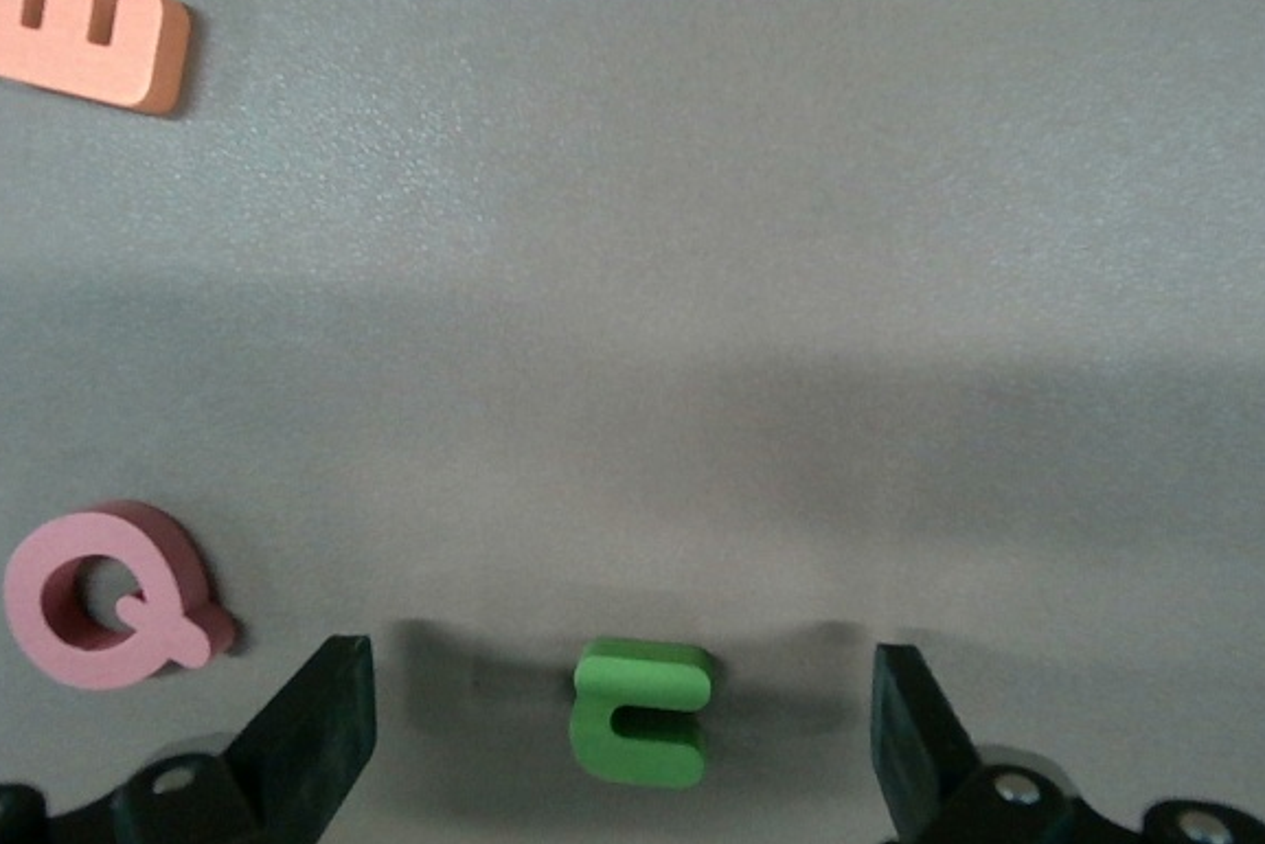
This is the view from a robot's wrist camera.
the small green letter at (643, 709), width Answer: Approx. 2.4 cm
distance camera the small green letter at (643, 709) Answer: Approx. 15.6 cm
